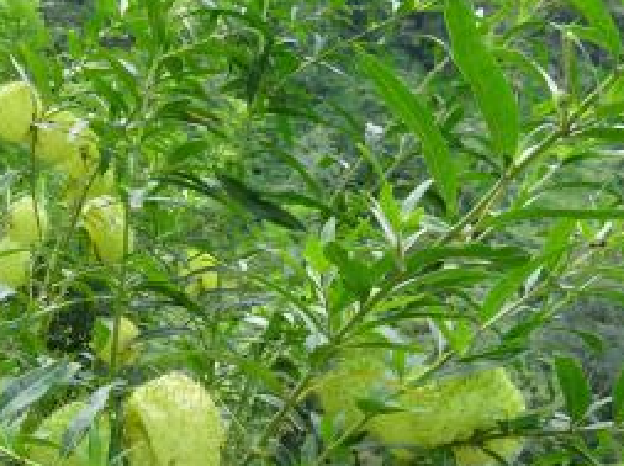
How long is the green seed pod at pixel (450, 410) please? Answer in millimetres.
84 mm.

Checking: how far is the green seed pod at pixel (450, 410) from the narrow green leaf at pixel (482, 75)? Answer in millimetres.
208 mm.

